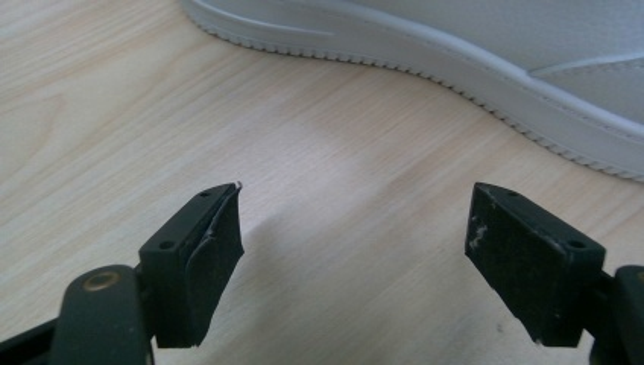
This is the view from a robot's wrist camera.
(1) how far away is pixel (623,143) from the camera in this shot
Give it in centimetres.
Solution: 12.3
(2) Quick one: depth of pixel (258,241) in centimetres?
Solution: 12.4
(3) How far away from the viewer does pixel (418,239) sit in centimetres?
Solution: 12.6
